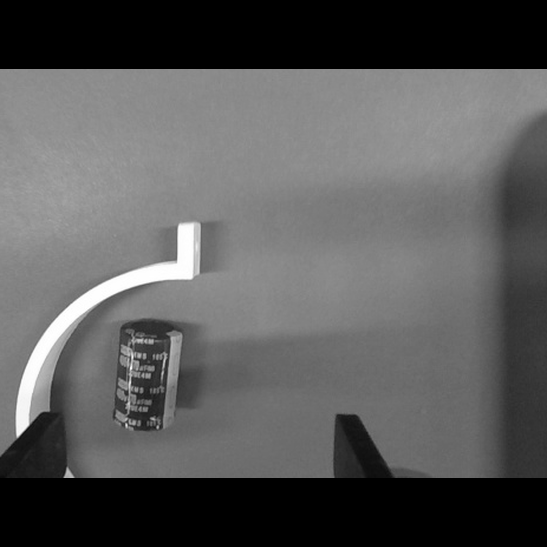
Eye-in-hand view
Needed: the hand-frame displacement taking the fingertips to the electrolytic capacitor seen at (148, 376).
To get to the electrolytic capacitor seen at (148, 376): 2.6 centimeters to the left, 0.9 centimeters up and 4.3 centimeters forward.
